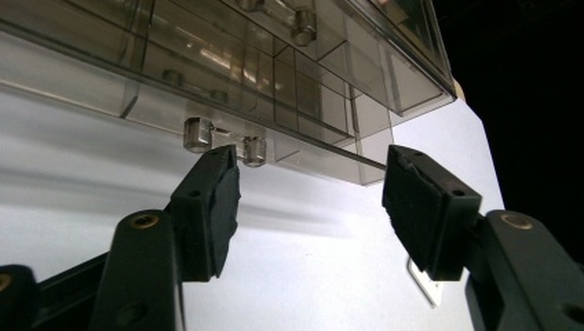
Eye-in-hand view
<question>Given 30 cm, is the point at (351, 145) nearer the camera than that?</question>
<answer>yes</answer>
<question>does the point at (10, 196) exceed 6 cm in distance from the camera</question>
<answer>yes</answer>
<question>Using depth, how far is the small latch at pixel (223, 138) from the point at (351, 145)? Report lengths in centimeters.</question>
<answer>12.3 cm</answer>
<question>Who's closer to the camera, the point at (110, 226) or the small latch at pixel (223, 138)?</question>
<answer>the small latch at pixel (223, 138)</answer>
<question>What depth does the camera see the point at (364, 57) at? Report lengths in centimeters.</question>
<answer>14.0 cm</answer>
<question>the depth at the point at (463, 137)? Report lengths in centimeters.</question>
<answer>50.6 cm</answer>
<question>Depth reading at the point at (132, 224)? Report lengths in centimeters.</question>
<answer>6.7 cm</answer>
